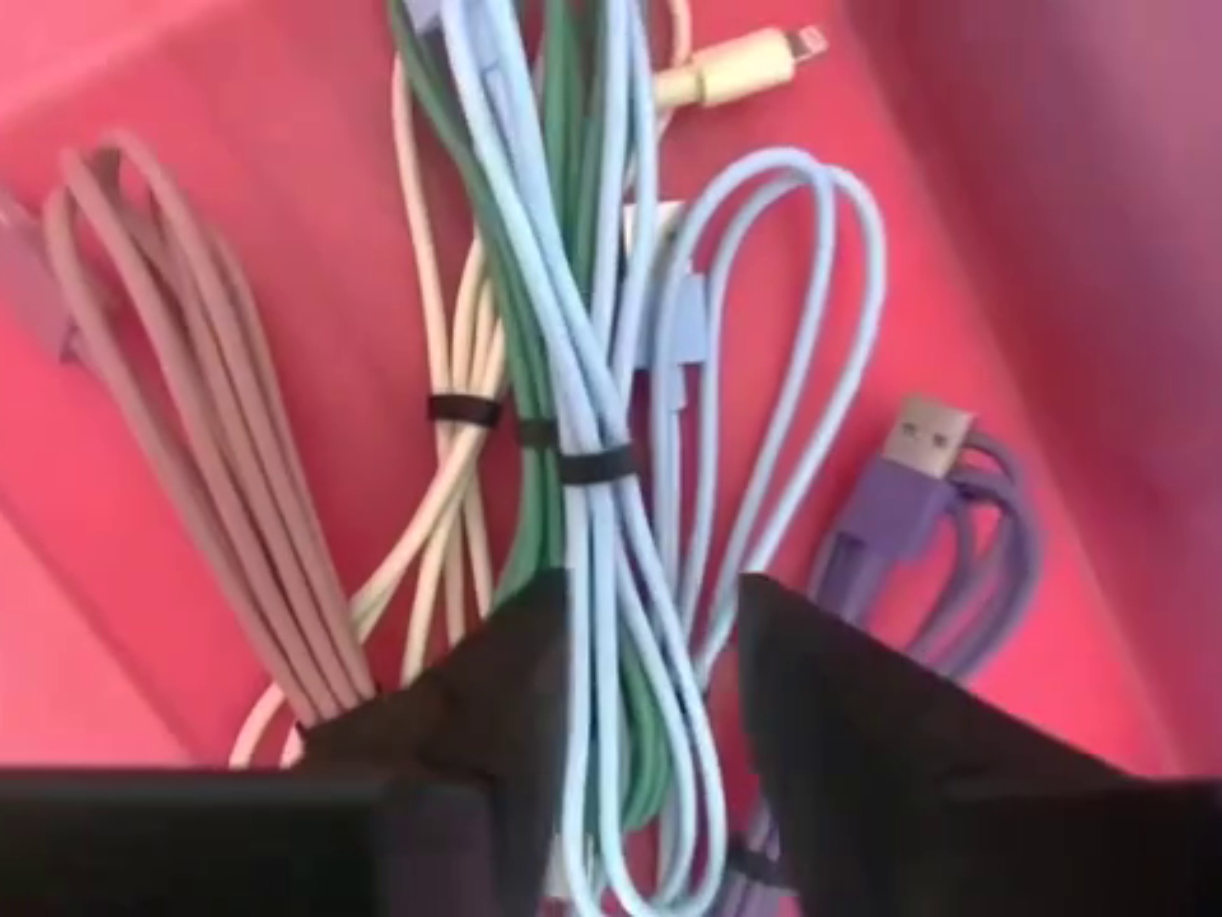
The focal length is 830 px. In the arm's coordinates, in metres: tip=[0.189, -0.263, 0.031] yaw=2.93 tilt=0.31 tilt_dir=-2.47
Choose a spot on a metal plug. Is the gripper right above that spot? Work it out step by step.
Metal plug: at (930, 441)
Where the gripper would land: (621, 569)
Error right in the image ≈ 0.058 m
Error up in the image ≈ 0.017 m
Image right, in the arm's axes = (cos(yaw), sin(yaw)) = (cos(2.93), sin(2.93)) = (-0.978, 0.210)
Image up, in the arm's axes = (-sin(yaw), cos(yaw)) = (-0.210, -0.978)
Move = error right × image right + error up × image up = 0.058 × (-0.978, 0.210) + 0.017 × (-0.210, -0.978) = (-0.060, -0.004) m
Goal = tip + move = (0.189, -0.263) + (-0.060, -0.004) = (0.129, -0.267) m
Distance to move = √((-0.060)² + (-0.004)²) = 0.060 m
Lined up (within 0.02 m)? 0.060 ≥ 0.02, so no
